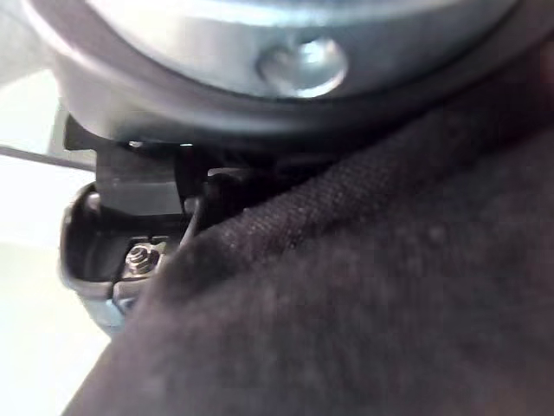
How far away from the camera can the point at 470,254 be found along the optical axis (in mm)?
48

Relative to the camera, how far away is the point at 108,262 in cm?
7.5

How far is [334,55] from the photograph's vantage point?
1.85 inches

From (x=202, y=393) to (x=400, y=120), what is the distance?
2.54 inches

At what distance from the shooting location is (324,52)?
0.152ft

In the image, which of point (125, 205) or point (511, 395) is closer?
point (511, 395)

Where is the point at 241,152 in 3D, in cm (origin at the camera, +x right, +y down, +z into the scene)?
(-1.0, -1.5, 6.6)

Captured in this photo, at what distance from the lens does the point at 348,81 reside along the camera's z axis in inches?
2.00

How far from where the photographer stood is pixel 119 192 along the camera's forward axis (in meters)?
0.070

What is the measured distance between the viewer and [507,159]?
0.055 metres

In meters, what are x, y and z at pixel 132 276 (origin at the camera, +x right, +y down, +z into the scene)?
(-0.041, 0.018, 0.071)

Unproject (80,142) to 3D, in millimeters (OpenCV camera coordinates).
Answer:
(-56, -19, 72)

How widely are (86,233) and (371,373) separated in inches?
3.24

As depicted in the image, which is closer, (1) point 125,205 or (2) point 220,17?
(2) point 220,17

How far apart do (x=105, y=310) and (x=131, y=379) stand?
33 mm

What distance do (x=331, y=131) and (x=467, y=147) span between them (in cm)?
2.9

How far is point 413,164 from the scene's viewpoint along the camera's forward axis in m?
0.056

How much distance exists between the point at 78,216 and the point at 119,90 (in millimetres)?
45

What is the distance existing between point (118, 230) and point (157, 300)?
35 mm

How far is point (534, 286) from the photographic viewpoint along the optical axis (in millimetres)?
44
